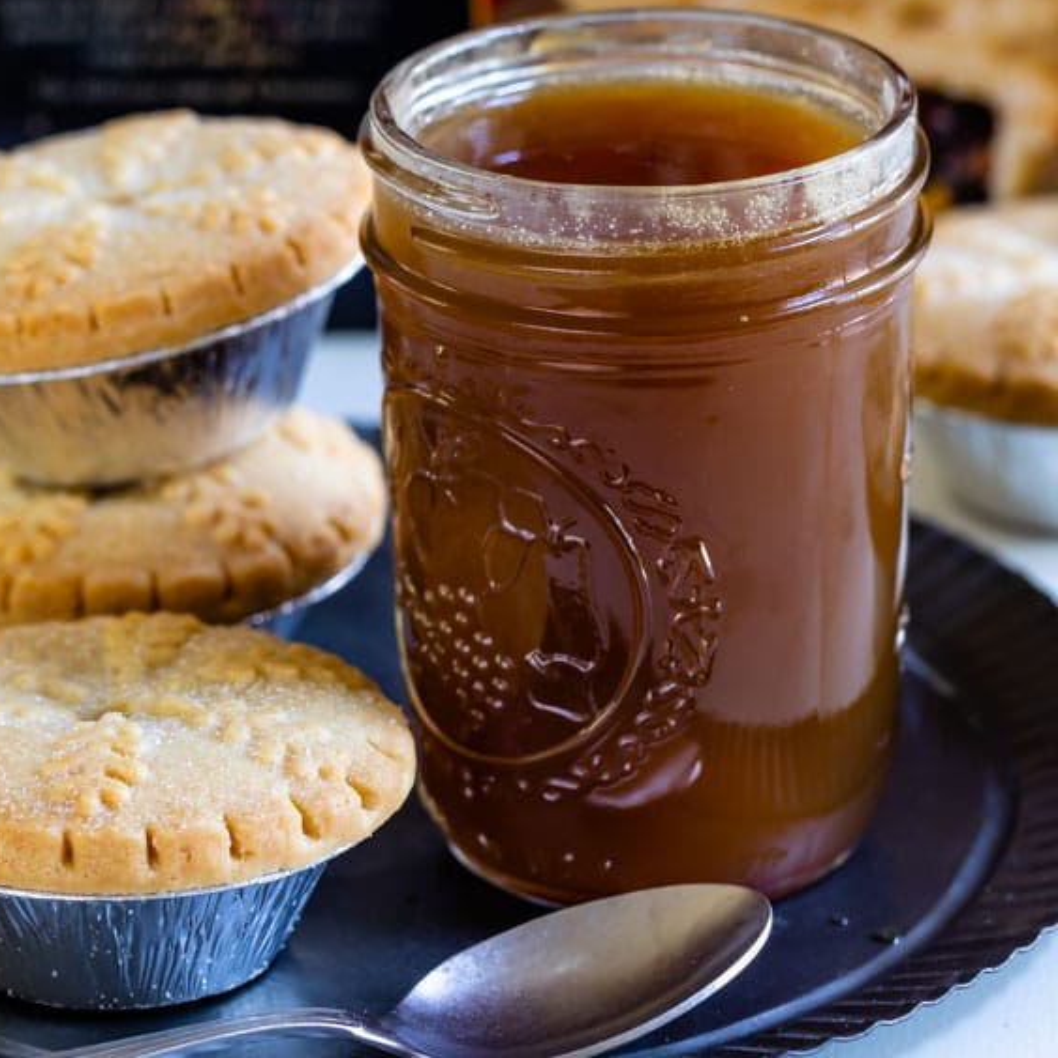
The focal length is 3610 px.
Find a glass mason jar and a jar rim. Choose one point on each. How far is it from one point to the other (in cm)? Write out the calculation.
Glass mason jar: at (649, 453), depth ≈ 40.8 cm
Jar rim: at (632, 51), depth ≈ 45.7 cm
Gap across the image ≈ 4.7 cm
Depth gap = 45.7 - 40.8 = 4.9 cm
Total distance = √(gap across the image² + depth gap²) = √(4.7² + 4.9²) = 6.8 cm
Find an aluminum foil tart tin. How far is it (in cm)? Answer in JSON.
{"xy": [147, 401], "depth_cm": 45.4}
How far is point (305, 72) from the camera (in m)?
0.600
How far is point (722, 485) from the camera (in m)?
0.410
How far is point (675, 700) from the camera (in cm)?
41.8
